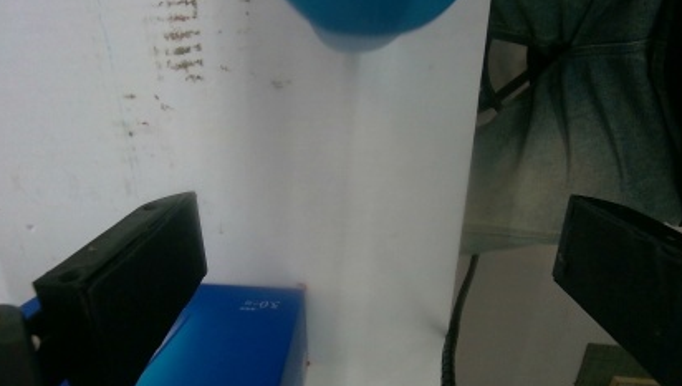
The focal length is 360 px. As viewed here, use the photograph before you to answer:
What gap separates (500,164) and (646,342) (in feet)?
1.264

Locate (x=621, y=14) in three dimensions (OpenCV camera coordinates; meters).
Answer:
(0.276, -0.176, 0.350)

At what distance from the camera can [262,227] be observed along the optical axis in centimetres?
33.3

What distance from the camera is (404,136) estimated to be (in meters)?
0.300

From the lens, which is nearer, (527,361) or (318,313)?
(318,313)

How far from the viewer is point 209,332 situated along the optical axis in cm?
29.2

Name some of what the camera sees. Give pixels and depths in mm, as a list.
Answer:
- blue box (232,340): 285 mm

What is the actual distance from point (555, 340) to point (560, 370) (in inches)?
4.84

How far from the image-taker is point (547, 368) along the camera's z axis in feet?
3.761

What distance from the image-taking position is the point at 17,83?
0.990 feet

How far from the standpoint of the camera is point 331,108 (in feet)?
0.969

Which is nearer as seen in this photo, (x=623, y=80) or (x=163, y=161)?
(x=163, y=161)

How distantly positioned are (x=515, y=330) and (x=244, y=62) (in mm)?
1157

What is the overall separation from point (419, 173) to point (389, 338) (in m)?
0.176

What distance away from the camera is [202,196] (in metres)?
0.326

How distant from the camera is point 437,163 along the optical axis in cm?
30.5

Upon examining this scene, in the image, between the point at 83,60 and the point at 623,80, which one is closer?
the point at 83,60

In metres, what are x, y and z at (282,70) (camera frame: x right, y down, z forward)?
(-0.047, -0.098, 0.288)
